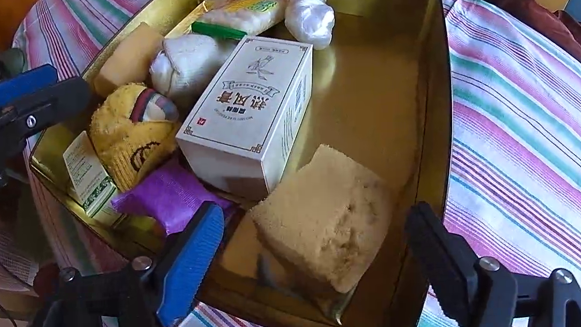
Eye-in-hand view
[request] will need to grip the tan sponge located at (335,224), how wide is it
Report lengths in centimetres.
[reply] Roughly 6cm
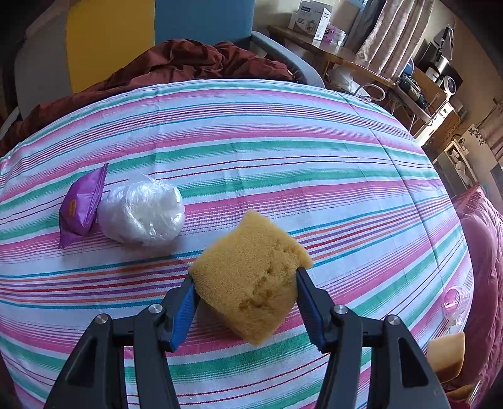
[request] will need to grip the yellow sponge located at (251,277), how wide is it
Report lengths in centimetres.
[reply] Roughly 6cm
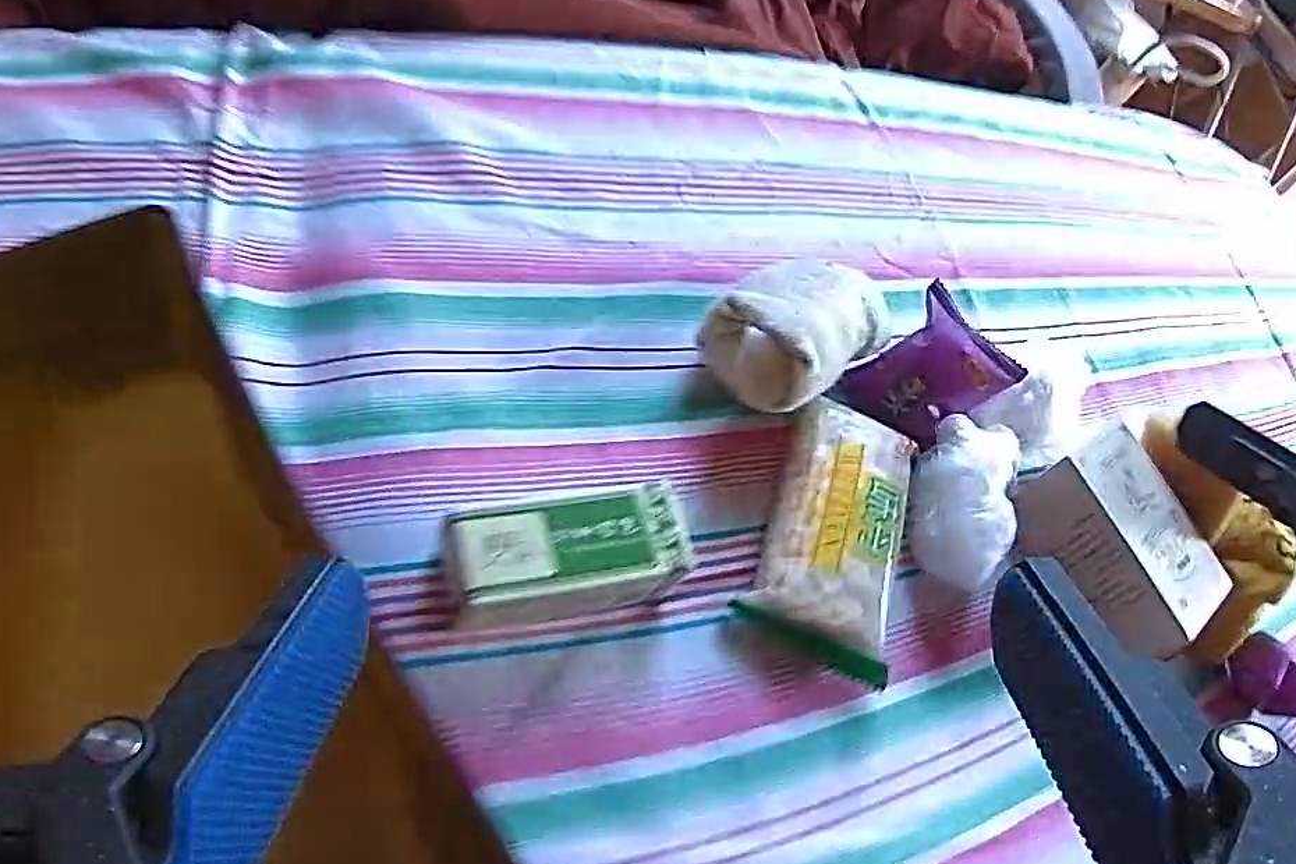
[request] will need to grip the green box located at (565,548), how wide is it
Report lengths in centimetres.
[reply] Roughly 3cm
